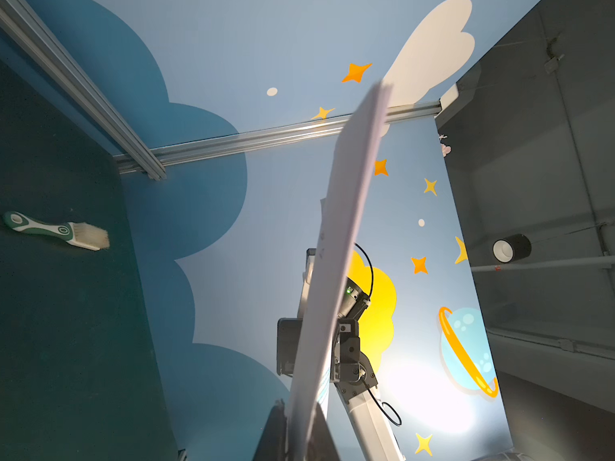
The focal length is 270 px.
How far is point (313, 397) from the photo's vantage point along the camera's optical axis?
75mm

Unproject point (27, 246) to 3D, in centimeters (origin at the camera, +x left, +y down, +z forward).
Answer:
(35.9, 1.8, 33.0)

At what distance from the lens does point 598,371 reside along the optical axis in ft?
6.521

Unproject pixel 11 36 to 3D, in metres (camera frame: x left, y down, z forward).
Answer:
(0.328, -0.200, 0.305)

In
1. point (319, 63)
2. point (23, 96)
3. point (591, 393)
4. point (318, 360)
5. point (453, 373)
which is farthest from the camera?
point (591, 393)

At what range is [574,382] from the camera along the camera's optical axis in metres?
2.128

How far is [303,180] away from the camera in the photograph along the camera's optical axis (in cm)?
77.9

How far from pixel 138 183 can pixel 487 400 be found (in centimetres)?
115.0

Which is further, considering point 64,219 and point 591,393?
point 591,393

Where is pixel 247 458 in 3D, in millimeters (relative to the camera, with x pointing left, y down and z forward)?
(157, 552, 648)

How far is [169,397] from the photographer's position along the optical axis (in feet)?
2.066

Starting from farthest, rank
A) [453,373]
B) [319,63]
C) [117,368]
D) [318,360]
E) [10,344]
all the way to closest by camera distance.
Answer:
[453,373], [319,63], [117,368], [10,344], [318,360]

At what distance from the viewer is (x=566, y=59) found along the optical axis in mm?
2317

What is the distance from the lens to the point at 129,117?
561 mm

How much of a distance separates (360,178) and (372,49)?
24.40 inches

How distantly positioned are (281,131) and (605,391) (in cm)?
285.8

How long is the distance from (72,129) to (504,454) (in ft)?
4.383

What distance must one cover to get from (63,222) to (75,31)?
0.831ft

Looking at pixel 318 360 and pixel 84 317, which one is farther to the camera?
pixel 84 317

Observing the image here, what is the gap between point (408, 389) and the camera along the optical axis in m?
0.760

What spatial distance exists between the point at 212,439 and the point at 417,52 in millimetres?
978

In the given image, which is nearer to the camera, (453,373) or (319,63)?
(319,63)

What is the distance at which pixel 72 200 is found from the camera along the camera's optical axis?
446 millimetres
